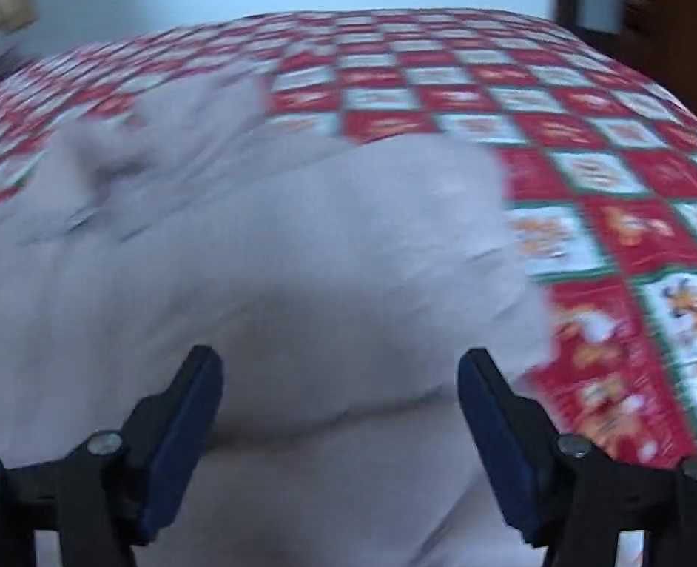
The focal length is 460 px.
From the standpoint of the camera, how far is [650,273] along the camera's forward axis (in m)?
0.269

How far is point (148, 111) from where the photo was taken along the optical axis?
291 millimetres

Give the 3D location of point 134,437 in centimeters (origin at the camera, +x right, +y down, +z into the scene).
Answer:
(-4.0, 3.0, 7.7)

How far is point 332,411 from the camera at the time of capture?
184 mm

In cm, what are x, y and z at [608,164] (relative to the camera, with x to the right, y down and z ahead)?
(25.4, -10.9, 37.8)

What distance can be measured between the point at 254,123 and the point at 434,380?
257 millimetres

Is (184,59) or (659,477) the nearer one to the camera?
(659,477)

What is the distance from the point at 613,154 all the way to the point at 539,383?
30.3cm

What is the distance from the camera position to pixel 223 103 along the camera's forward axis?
0.322 metres

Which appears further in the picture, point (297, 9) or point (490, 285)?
point (297, 9)

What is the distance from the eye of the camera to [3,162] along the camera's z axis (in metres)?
0.458

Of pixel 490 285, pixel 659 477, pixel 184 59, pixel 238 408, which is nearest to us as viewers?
pixel 659 477

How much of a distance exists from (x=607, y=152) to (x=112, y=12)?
7.125 ft

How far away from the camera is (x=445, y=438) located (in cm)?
17.3

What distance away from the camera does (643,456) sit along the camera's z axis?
0.177m

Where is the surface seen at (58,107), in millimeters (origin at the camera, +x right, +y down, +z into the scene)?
(-484, -282, 604)

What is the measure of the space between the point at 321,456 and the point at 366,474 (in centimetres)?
1.9

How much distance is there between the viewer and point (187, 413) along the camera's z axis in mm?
87

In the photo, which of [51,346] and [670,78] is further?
[670,78]

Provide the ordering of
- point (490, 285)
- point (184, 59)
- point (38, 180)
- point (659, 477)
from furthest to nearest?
point (184, 59) → point (38, 180) → point (490, 285) → point (659, 477)

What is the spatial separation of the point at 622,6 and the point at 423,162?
417.6cm

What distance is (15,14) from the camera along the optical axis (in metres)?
1.203

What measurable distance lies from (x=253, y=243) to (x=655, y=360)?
0.244 meters
